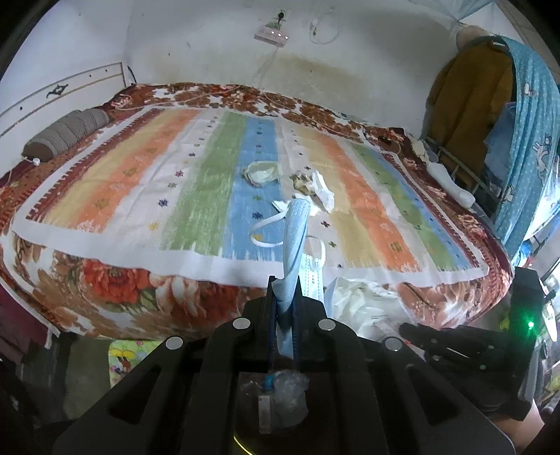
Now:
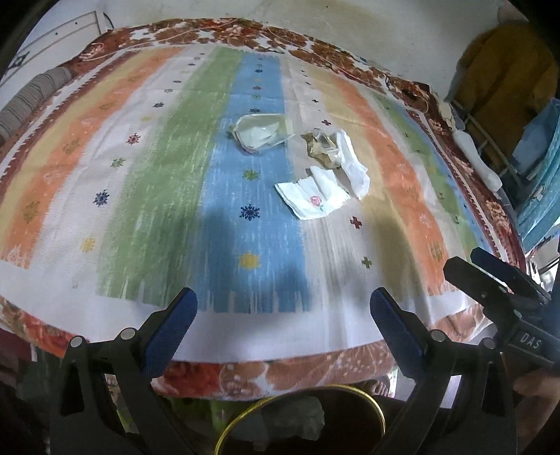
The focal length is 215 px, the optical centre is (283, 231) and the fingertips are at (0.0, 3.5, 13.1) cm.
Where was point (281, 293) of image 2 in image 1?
[276, 253]
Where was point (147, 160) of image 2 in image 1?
[192, 186]
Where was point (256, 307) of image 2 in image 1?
[261, 258]
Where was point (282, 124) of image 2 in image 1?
[275, 168]
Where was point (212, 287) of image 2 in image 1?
[235, 249]
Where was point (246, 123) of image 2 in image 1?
[253, 168]
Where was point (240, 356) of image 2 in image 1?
[251, 283]
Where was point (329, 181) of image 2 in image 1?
[307, 201]
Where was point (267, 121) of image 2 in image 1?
[266, 167]
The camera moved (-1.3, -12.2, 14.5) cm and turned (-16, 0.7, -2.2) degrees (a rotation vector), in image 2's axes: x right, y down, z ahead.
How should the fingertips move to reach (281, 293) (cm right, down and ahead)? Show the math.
In image 1: (276, 253)
Lens distortion: small
With the camera's turn undone = (276, 253) rotated by (16, -0.7, 2.2) degrees = (274, 192)
Parallax in y = 192 - 293 = -101 px
Pixels from centre = 192 - 231 = -39 px
Depth = (focal length * move down - pixels from centre * move ahead) / parallax = (215 * (-12.2) - (-39) * 14.5) / (-101) = (-2623 - (-565.5)) / (-101) = -2057.5 / (-101) = 20.4 cm
Right of the camera = (x - centre x) * depth / focal length = (281 - 283) * 20.4 / 215 = -0.2 cm
Down from the camera = (y - centre y) * depth / focal length = (293 - 231) * 20.4 / 215 = 5.9 cm
Offset = (right, down, depth) - fingertips = (-0.2, 5.9, 20.4) - (0.0, 3.5, 13.1) = (-0.2, 2.4, 7.3) cm
Between the fingers? no
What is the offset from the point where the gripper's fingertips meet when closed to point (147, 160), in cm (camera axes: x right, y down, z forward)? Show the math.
In image 1: (192, 186)
Lens distortion: too large to triangulate
Depth ~ 23.5 cm
Right of the camera ~ -18.2 cm
Down from the camera ~ -9.5 cm
Offset = (right, down, depth) - fingertips = (-18.2, -9.5, 23.5) - (0.0, 3.5, 13.1) = (-18.2, -13.0, 10.4) cm
Between the fingers? no
